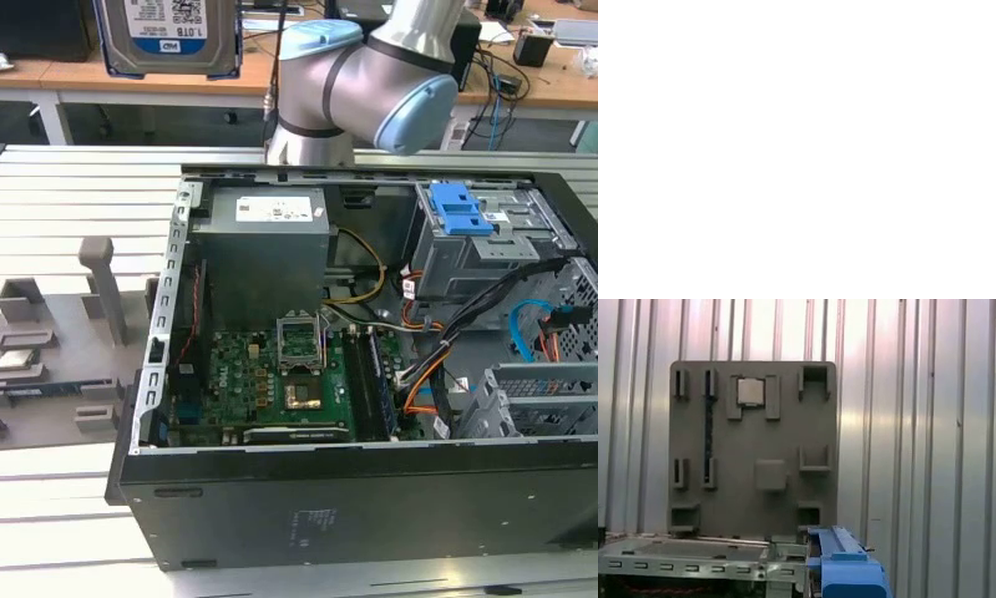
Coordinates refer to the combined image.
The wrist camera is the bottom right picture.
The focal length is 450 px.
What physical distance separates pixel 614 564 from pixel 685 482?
17.2 cm

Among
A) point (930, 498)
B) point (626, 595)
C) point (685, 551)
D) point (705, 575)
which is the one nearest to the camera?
point (705, 575)

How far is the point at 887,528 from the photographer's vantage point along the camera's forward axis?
56.0cm

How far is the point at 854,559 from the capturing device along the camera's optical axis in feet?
0.457

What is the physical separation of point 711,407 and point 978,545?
379 mm

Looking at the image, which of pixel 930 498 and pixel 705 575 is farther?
pixel 930 498

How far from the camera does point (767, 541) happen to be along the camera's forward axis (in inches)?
21.66

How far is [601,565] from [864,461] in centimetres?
32.4

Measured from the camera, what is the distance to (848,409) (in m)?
0.577

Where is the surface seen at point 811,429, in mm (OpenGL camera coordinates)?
(19, 23, -564)

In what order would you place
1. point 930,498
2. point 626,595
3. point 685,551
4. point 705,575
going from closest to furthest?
point 705,575 < point 685,551 < point 626,595 < point 930,498

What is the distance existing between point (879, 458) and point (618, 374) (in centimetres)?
34.7

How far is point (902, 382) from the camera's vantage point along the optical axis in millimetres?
582

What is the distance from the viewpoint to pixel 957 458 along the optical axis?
1.875 ft

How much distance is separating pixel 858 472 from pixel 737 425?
163 mm

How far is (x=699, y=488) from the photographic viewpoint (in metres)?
0.555

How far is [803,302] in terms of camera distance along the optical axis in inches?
23.32

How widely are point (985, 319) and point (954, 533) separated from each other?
0.930ft

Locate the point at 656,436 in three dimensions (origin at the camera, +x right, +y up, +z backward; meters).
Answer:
(-0.176, 0.014, -0.573)

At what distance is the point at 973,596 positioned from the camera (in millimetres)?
551

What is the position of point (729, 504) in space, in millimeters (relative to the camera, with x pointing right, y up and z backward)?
(-83, -70, -557)

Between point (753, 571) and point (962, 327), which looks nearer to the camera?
point (753, 571)
